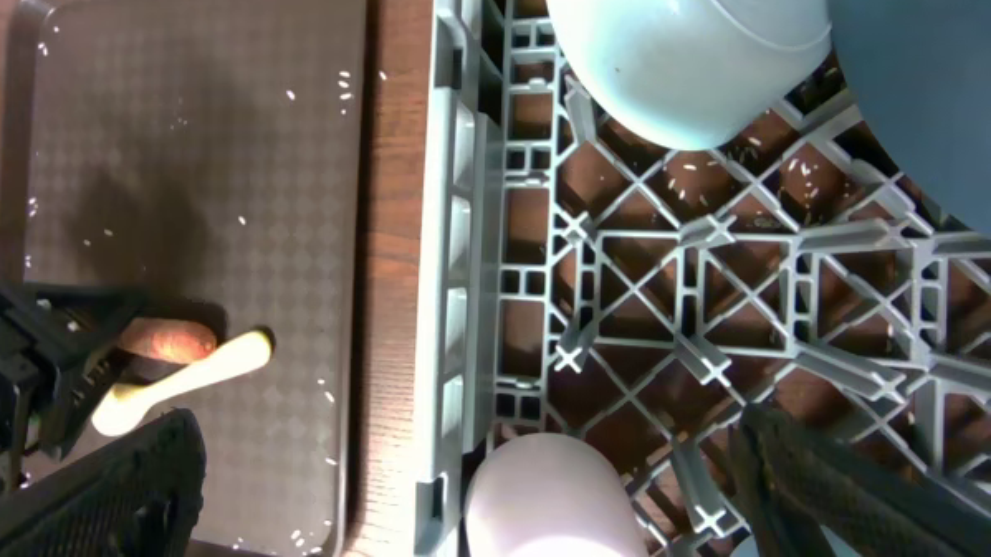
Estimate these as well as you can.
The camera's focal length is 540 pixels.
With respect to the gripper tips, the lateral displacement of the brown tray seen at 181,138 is 19.2 centimeters to the left.
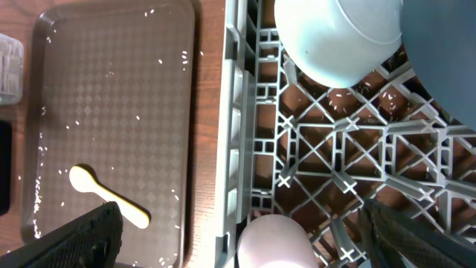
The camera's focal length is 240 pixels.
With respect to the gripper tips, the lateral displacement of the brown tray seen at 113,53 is 19.1 centimeters to the left.
